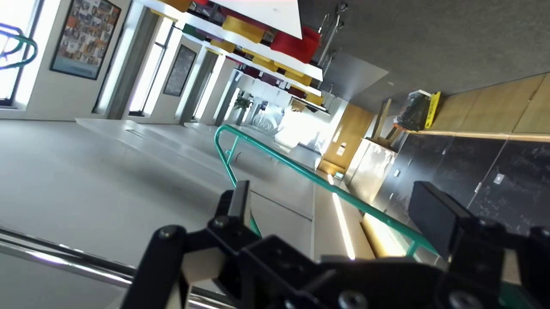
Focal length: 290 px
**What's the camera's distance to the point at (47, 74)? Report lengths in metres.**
Roughly 4.09 m.

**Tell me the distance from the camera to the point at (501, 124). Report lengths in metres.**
Roughly 3.02 m.

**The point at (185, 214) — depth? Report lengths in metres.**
Roughly 3.41 m.

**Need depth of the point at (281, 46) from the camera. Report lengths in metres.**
Roughly 3.08 m.

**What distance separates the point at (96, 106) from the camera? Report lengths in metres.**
Roughly 5.28 m.

